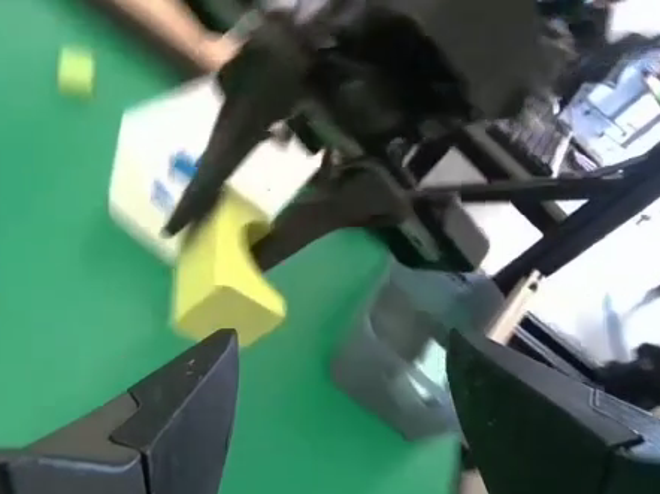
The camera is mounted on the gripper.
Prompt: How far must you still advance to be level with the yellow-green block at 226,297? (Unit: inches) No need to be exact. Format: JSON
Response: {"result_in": 2}

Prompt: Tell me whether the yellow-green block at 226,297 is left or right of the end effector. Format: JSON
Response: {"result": "left"}

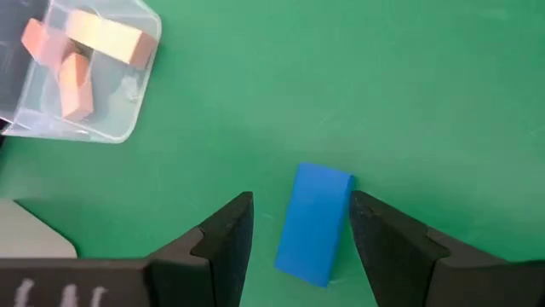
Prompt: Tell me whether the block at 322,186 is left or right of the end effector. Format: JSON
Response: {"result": "right"}

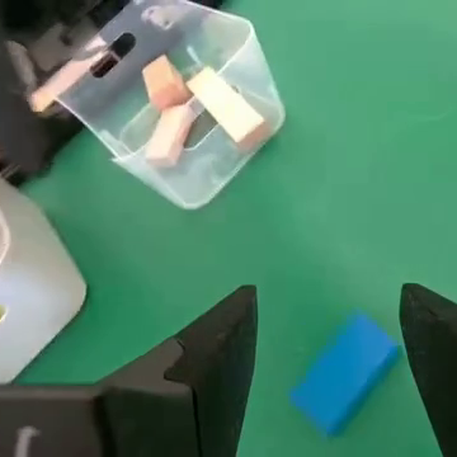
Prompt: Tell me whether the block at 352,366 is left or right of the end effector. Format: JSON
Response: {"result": "right"}

